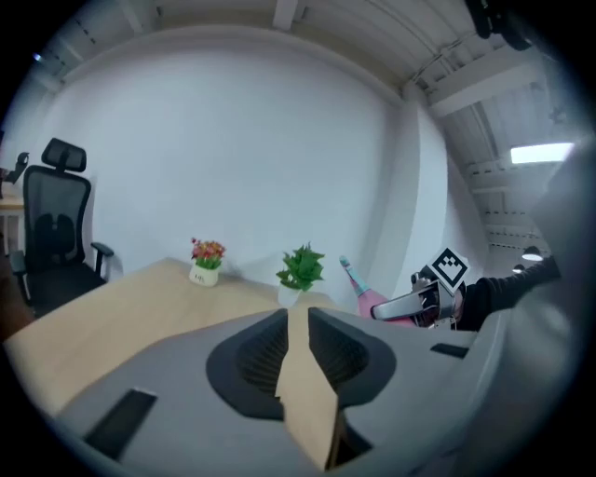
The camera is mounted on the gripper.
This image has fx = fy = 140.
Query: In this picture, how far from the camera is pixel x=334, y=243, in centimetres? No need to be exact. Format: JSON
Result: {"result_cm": 107}
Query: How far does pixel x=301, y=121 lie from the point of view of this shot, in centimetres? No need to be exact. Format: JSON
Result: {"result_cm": 88}
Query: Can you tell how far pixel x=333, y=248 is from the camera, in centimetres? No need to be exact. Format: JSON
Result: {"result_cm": 107}
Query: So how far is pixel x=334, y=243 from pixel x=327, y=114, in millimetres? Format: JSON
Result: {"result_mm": 1076}
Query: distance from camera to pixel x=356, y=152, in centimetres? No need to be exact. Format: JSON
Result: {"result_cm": 103}
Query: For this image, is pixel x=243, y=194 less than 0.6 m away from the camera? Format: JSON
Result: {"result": false}
